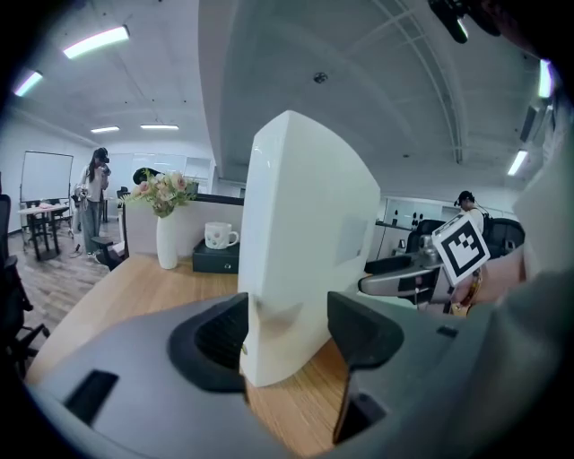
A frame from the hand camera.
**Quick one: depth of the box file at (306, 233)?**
0.096 metres

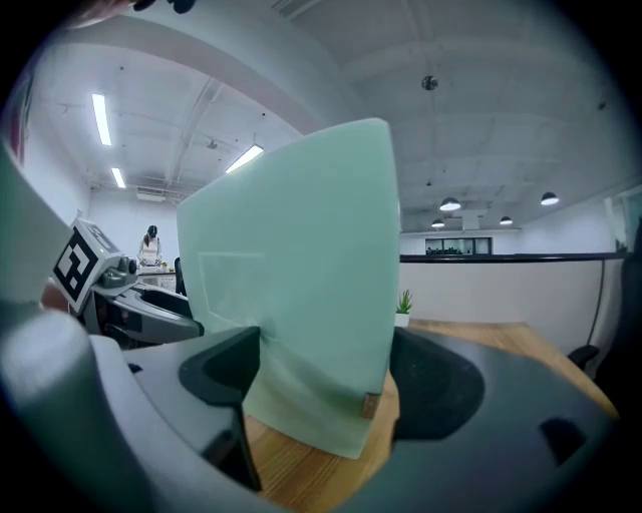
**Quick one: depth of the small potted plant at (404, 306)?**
0.466 metres

